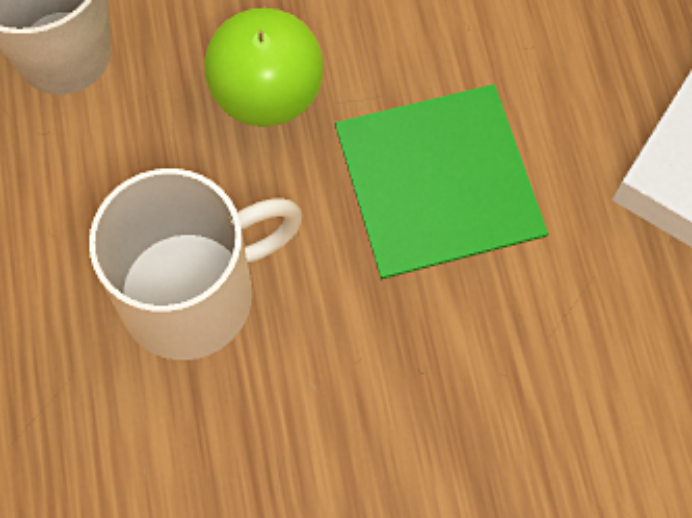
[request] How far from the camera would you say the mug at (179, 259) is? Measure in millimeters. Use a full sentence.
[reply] The range from the camera to the mug at (179, 259) is 743 mm.
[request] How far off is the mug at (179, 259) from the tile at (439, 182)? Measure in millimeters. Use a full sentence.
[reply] The distance from the tile at (439, 182) to the mug at (179, 259) is 165 mm.
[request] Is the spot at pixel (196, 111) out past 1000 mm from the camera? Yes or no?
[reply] No
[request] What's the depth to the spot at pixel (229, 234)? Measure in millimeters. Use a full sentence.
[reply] Looking through the camera, the spot at pixel (229, 234) is about 707 mm away.
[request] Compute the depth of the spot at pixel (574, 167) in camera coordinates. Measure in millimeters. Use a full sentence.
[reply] The image puts the spot at pixel (574, 167) at a depth of 770 mm.
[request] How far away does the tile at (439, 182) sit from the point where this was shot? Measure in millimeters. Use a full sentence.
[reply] The tile at (439, 182) is at a depth of 761 mm.
